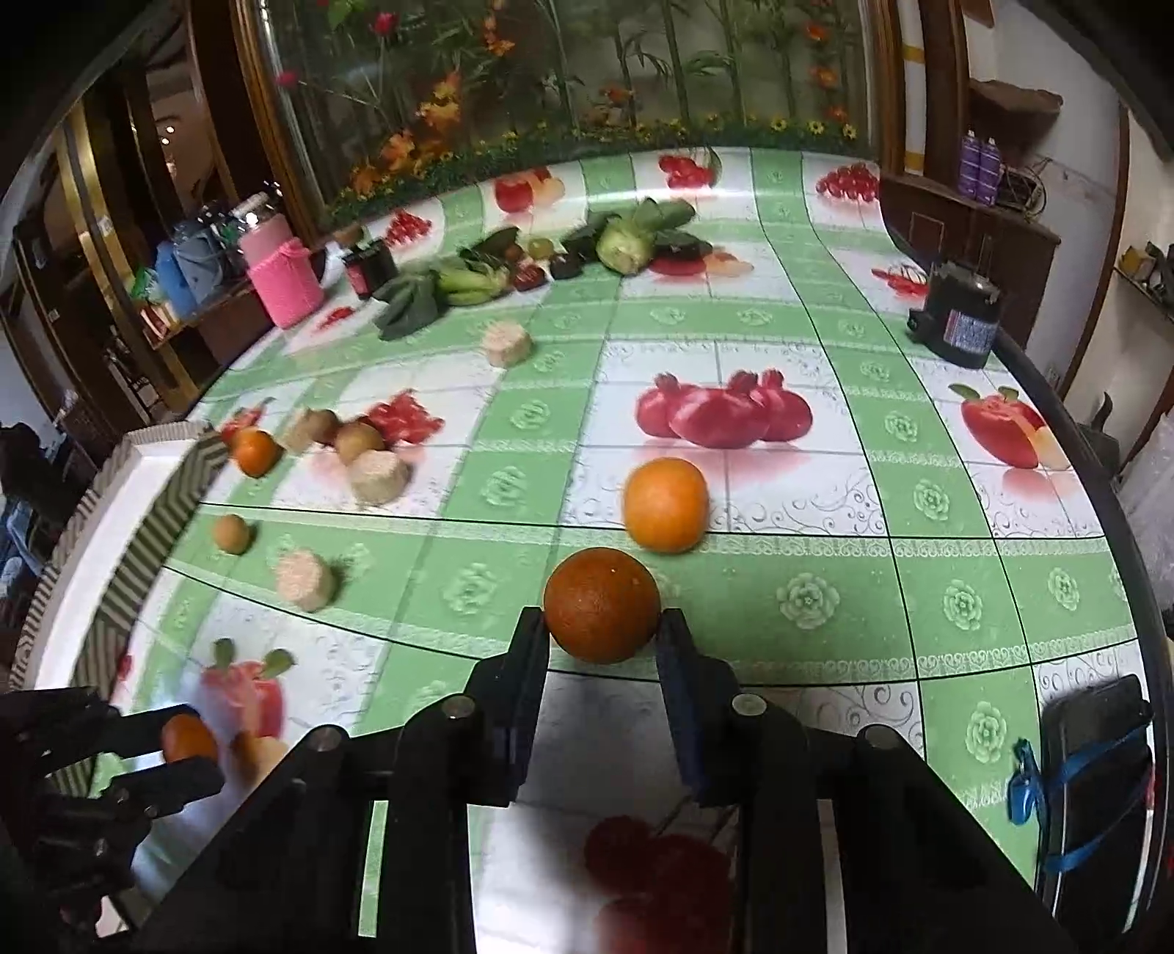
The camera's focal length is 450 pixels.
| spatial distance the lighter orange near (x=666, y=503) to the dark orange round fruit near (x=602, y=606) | 2 inches |
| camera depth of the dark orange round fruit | 4 inches |
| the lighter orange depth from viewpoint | 6 inches |
